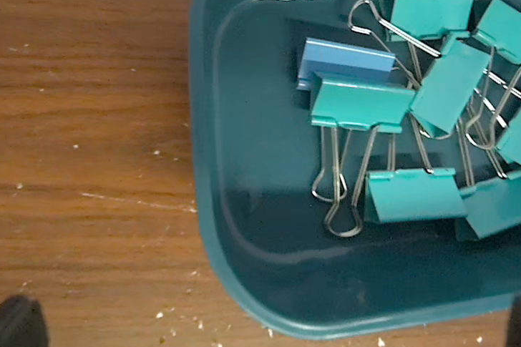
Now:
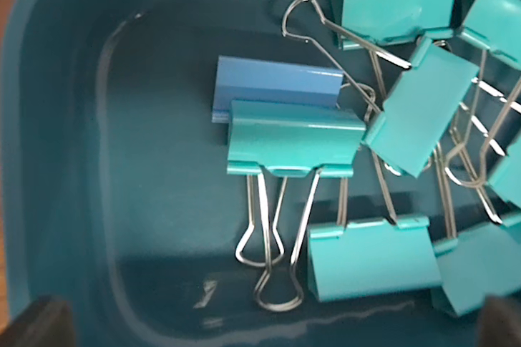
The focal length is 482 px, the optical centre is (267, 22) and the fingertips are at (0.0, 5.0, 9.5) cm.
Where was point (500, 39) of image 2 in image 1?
[504, 39]
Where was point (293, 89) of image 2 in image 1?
[358, 66]
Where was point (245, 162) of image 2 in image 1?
[324, 117]
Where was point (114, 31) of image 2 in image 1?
[226, 19]
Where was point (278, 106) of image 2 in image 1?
[348, 77]
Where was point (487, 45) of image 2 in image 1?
[494, 43]
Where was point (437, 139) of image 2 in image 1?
[459, 114]
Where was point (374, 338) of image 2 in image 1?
[417, 257]
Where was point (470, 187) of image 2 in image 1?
[483, 149]
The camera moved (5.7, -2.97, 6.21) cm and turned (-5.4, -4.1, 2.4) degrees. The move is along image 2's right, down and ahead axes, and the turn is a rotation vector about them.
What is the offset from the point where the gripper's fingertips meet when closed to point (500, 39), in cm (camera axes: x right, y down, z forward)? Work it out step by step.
Match in image 1: (504, 39)
Lens distortion: small
With the camera's turn undone = (504, 39) rotated by (5.4, 4.1, -2.4) degrees = (549, -18)
Disparity in y = -18 - 39 = -57 px
Pixels from centre = -18 - 22 = -40 px
Depth = (focal length * move down - pixels from centre * move ahead) / disparity = (482 * (-2.97) - (-40) * 6.21) / (-57) = (-1431.54 - (-248.4)) / (-57) = -1183.14 / (-57) = 20.8 cm
Right of the camera = (x - centre x) * depth / focal length = (500 - 267) * 20.8 / 482 = 10.1 cm
Down from the camera = (y - centre y) * depth / focal length = (39 - 22) * 20.8 / 482 = 0.7 cm
Offset = (right, down, depth) - fingertips = (10.1, 0.7, 20.8) - (0.0, 5.0, 9.5) = (10.1, -4.3, 11.3) cm
Is that point where the fingertips would close? no
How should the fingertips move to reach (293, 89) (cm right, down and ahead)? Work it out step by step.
Match in image 1: (358, 66)
Lens distortion: small
With the camera's turn undone = (358, 66) rotated by (5.4, 4.1, -2.4) degrees = (395, 16)
Disparity in x = 395 - 293 = 102 px
Pixels from centre = 395 - 267 = 128 px
Depth = (focal length * move right - pixels from centre * move ahead) / disparity = (482 * 5.7 - 128 * 6.21) / 102 = (2747.4 - 794.88) / 102 = 1952.52 / 102 = 19.1 cm
Right of the camera ~ 1.0 cm
Down from the camera ~ 2.5 cm
Offset = (right, down, depth) - fingertips = (1.0, 2.5, 19.1) - (0.0, 5.0, 9.5) = (1.0, -2.5, 9.6) cm
Is that point where the fingertips would close? no
